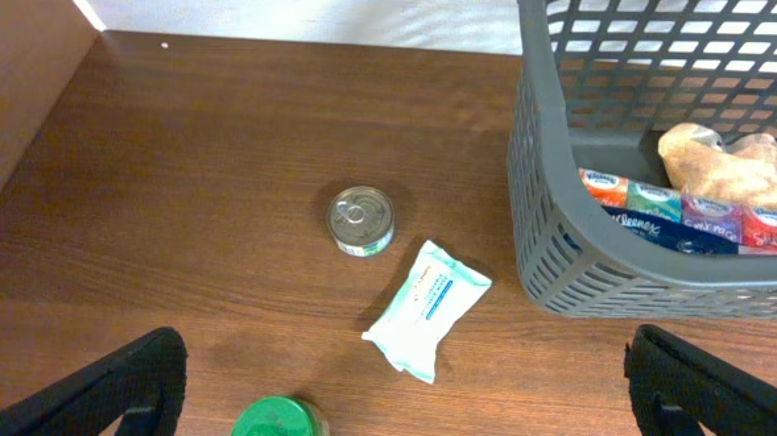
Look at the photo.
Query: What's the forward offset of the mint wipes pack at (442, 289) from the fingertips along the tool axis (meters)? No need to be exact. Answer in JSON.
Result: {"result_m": 0.29}
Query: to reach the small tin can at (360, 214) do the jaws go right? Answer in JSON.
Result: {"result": false}
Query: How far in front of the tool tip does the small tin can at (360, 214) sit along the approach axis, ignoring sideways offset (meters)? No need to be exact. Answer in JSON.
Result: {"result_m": 0.36}
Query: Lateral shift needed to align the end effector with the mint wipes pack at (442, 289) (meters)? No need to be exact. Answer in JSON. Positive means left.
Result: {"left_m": -0.02}
